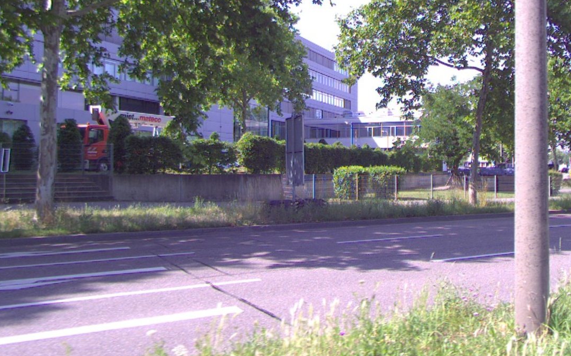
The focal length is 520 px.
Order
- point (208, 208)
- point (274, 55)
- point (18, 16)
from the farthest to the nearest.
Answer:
point (208, 208) > point (274, 55) > point (18, 16)

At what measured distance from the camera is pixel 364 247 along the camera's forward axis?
9.74 metres

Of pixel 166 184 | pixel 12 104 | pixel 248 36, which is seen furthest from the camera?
pixel 12 104

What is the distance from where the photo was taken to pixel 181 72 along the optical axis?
15.6 metres

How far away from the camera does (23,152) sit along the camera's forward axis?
2672 cm

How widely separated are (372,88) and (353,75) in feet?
3.12

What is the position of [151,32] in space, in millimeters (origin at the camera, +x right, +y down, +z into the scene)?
(-4286, -4536, 16930)

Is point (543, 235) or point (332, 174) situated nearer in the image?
point (543, 235)

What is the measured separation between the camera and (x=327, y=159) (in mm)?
33949

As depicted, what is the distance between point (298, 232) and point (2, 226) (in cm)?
654

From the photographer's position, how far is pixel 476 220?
48.4ft

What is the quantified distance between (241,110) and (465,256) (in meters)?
32.6

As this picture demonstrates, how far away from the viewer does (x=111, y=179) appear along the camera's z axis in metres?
22.4

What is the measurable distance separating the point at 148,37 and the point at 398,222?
984cm

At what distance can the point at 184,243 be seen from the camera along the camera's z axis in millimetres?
10577

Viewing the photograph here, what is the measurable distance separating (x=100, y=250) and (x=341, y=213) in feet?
24.2

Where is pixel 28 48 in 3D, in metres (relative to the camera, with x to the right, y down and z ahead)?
(-7.45, -3.66, 15.57)

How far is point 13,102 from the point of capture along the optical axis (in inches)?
1654

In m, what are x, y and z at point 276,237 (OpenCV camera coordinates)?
(-0.17, 1.26, 11.46)

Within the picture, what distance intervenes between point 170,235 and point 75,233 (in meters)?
1.99

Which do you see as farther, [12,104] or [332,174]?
[12,104]

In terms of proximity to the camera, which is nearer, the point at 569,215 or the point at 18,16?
the point at 18,16

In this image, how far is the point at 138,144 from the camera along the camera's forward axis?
23.1m
